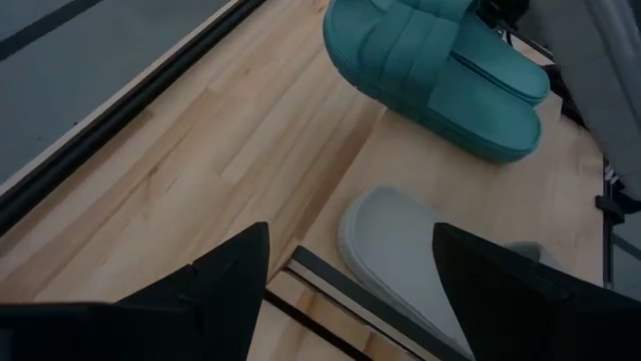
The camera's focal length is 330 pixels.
Which vertical direction in the image is the grey slide at column 388, row 222 from the teal slide at column 415, row 50? Answer up or down. down
Right or left — which way should the gripper go to back away from the grey slide at column 388, row 222? left
Is the gripper located left or right of the teal slide at column 415, row 50 in the camera view? left
